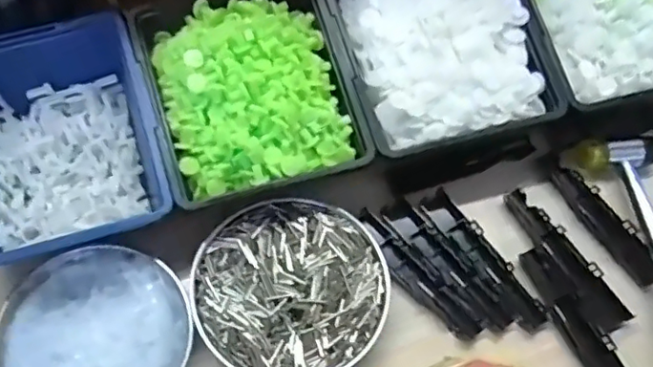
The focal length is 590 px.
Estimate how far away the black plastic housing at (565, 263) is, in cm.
42.8
